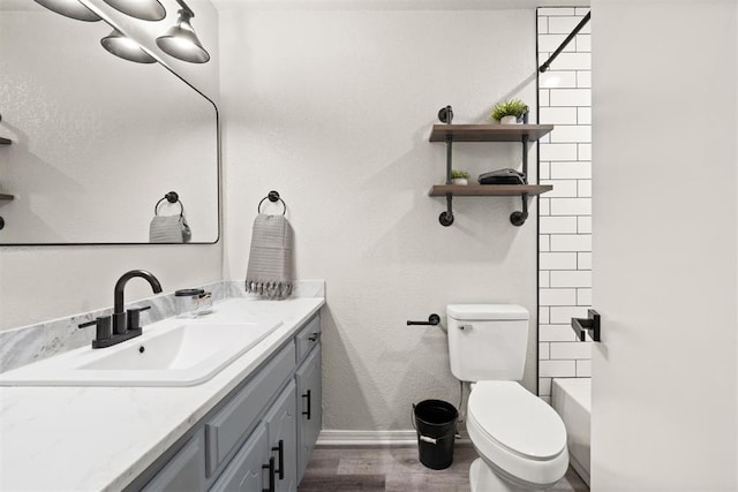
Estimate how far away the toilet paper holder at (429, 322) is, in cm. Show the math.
Edge pixels: (406, 321), (440, 321)
True size ≈ 19.5 cm
Size in the image = 440 − 406 = 34 px
Focal length ≈ 330 px
Depth = focal length × true size ÷ size in the image = 330 × 19.5 ÷ 34 = 189.3 cm
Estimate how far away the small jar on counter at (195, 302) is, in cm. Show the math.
Edge pixels: (175, 302), (212, 302)
True size ≈ 16.7 cm
Size in the image = 212 − 175 = 37 px
Depth = focal length × true size ÷ size in the image = 330 × 16.7 ÷ 37 = 148.9 cm
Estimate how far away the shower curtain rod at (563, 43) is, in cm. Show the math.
Edge pixels: (591, 12), (538, 72)
True size ≈ 40.7 cm
Size in the image = √((591 − 538)² + (72 − 12)²) = 80 px
Depth = focal length × true size ÷ size in the image = 330 × 40.7 ÷ 80 = 167.9 cm
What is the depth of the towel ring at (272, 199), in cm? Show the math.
Edge pixels: (257, 206), (287, 206)
True size ≈ 17.1 cm
Size in the image = 287 − 257 = 30 px
Depth = focal length × true size ÷ size in the image = 330 × 17.1 ÷ 30 = 188.1 cm
